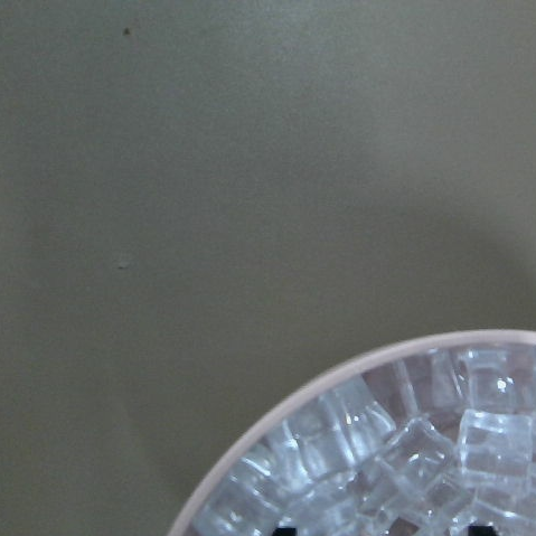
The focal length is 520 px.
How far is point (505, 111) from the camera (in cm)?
24.6
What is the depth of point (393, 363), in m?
0.189
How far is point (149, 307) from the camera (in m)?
0.227
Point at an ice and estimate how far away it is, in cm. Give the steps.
Pixel: (496, 441)
Edge pixels: (459, 447), (532, 447)
Span in the image = 532 − 459 = 73 px
Physical span ≈ 2.9 cm
Depth = focal length × physical span / span in the image = 520 × 2.9 / 73 = 20.7 cm
